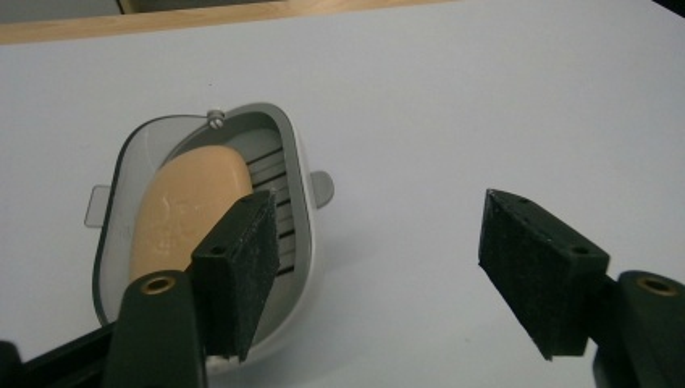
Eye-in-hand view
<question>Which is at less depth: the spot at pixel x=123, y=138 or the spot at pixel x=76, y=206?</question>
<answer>the spot at pixel x=76, y=206</answer>
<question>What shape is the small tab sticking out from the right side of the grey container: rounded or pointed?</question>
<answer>Rounded</answer>
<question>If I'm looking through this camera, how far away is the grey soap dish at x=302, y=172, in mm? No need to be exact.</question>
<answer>~174 mm</answer>
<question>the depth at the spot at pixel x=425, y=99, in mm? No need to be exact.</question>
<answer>~294 mm</answer>
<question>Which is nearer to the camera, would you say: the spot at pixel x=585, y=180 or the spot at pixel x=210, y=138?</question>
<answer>the spot at pixel x=210, y=138</answer>
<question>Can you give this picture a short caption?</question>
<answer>Soap dish between gripper jaws</answer>
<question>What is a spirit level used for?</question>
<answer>A spirit level is used to check whether a surface is perfectly horizontal or vertical.</answer>
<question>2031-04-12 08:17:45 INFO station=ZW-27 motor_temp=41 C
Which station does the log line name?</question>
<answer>Station ZW-27</answer>
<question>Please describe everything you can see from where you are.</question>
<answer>My two dark gripper jaws are open above a white surface with a wooden edge at the back. On the left, partly behind one jaw, is a grey and white dish with a ribbed inside and a clear lid, holding a peach-coloured bar of soap. The right side of the surface is mostly empty.</answer>
